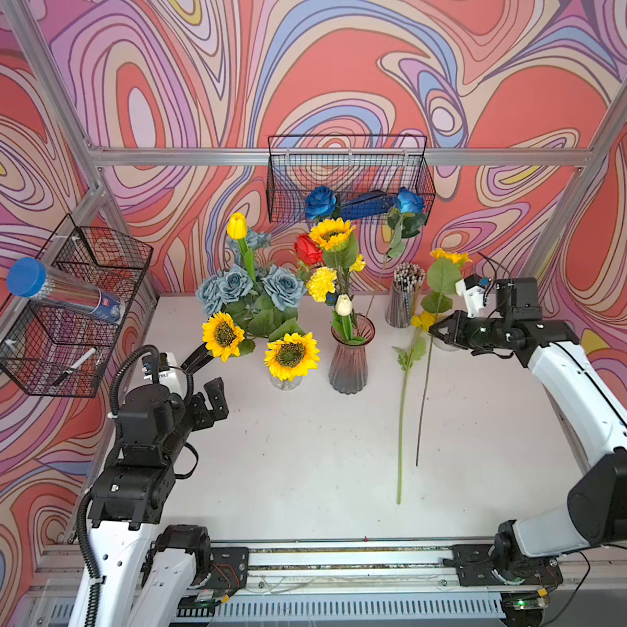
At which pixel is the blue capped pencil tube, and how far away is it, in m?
(28, 276), 0.640 m
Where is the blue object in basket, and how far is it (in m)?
(373, 203), 0.908 m
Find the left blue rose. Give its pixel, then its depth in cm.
(320, 201), 75.5 cm
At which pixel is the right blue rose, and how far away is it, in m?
(407, 217), 0.776 m
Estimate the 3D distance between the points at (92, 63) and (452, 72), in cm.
74.0
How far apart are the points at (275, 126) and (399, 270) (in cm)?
46.4
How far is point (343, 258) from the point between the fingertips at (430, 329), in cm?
24.7
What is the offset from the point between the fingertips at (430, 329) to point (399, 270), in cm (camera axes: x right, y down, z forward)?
-2.5, -16.0, 19.8
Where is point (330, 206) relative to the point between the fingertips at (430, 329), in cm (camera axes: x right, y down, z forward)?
-21.8, -24.4, -6.8
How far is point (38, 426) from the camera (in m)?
0.766
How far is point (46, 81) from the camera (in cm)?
76.3
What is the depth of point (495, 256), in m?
1.167
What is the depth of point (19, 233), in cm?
71.2
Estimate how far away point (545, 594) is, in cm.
71.9
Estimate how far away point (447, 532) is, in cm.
79.5
